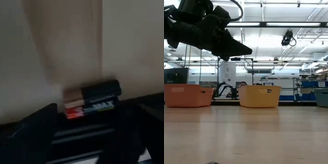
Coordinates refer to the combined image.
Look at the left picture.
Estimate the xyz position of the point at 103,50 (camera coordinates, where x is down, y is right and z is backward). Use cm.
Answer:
(-2.3, 1.6, -11.0)

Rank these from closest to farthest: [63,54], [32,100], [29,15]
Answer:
[29,15] → [63,54] → [32,100]

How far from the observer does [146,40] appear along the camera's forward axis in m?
0.11

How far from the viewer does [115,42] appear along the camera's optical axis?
10.7 centimetres

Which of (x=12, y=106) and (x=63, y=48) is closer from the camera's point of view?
(x=63, y=48)

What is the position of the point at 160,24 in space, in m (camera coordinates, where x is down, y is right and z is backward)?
(-0.041, 0.055, -0.104)

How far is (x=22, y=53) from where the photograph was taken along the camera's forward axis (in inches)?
3.97

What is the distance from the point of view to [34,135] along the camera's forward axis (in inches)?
2.63

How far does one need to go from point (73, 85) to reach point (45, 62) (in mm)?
32

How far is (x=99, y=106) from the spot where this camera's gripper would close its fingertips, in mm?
25

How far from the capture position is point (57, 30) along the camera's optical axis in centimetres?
9.5

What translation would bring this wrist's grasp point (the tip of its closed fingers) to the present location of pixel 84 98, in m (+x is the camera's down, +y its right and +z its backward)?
(-0.005, -0.009, -0.016)

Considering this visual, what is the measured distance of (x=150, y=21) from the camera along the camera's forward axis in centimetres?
10.1

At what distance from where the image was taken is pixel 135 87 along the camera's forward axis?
0.14 m

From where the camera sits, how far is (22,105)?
0.434 ft

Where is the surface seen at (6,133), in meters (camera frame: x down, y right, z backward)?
(0.022, -0.032, -0.062)

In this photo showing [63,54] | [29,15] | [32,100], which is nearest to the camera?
[29,15]

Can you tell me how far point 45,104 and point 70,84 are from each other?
32 millimetres

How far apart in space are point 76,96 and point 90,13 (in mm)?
66

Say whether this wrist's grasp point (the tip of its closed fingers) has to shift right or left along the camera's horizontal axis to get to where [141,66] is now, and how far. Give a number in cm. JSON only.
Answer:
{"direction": "right", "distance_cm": 3.9}

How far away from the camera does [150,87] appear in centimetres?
14.6

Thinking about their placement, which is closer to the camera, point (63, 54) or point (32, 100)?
point (63, 54)

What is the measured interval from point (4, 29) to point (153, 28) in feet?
0.33

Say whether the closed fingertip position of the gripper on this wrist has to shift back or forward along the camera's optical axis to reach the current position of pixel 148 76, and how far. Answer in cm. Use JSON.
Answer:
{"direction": "forward", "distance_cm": 2.7}

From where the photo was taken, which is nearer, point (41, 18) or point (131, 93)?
point (41, 18)

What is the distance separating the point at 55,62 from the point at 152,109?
0.07 m

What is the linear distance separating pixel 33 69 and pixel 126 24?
0.07 metres
